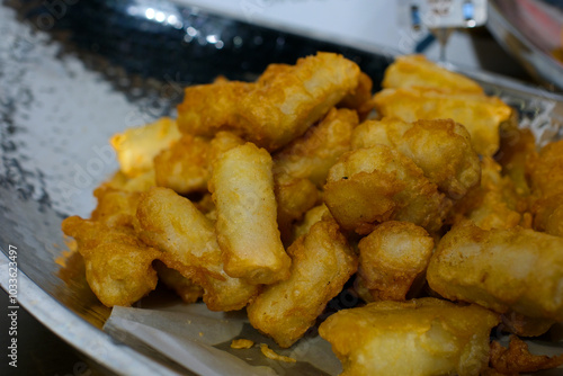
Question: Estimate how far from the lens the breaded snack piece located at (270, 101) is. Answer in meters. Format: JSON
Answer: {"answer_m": 0.284}

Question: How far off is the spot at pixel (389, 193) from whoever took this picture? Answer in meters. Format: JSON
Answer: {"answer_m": 0.255}

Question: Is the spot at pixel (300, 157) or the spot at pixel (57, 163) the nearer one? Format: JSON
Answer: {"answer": "spot at pixel (300, 157)"}

